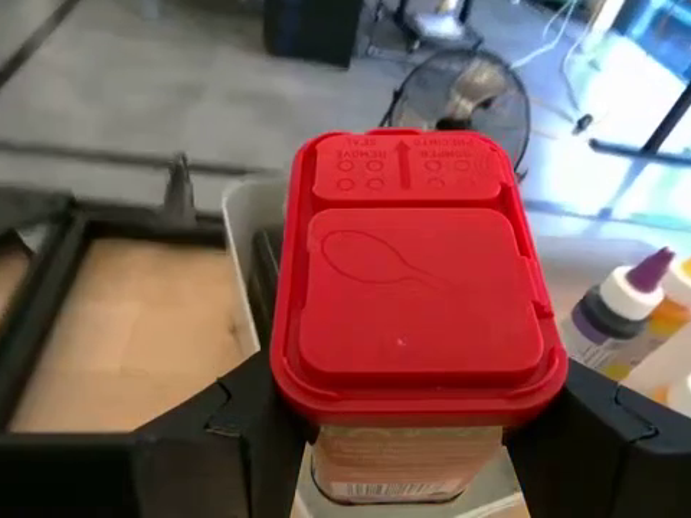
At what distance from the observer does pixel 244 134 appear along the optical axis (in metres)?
1.957

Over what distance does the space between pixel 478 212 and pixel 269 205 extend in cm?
18.8

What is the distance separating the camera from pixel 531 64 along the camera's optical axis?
128.59 inches

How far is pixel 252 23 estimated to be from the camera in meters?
2.769

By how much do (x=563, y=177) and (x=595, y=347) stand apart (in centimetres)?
224.0

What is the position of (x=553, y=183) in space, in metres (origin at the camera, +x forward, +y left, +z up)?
(2.191, -0.992, 0.360)

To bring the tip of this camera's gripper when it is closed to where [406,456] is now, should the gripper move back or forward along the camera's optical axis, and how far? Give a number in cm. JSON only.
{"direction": "back", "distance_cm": 2.2}

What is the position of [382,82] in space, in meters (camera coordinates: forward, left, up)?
(2.573, -0.204, 0.974)

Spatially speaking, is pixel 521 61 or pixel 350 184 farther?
pixel 521 61

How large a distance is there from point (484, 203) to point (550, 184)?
2.320 meters

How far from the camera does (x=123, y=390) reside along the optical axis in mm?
246

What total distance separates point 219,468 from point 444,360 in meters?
0.034

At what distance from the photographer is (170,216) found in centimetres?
31.0

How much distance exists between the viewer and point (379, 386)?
70 millimetres

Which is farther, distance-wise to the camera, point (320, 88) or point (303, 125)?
point (320, 88)

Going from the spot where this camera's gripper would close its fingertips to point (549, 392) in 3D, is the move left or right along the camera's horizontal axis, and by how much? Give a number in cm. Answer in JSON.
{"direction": "right", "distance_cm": 1.8}

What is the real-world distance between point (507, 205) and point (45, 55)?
257.6 cm

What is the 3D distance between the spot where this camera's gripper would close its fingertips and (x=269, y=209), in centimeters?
16.3

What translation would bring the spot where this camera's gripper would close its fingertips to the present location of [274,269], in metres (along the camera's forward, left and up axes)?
(0.104, 0.045, 0.015)

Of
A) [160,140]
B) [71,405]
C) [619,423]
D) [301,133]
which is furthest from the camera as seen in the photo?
[301,133]

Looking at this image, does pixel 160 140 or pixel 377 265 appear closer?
pixel 377 265

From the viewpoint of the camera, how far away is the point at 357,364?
0.226 ft

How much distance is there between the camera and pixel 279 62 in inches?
97.91

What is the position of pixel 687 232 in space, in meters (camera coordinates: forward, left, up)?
(2.140, -1.616, 0.126)

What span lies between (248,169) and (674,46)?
3514mm

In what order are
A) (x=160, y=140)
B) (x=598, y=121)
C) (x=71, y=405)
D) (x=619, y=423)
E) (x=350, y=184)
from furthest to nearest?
(x=598, y=121), (x=160, y=140), (x=71, y=405), (x=350, y=184), (x=619, y=423)

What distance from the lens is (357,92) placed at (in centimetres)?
243.5
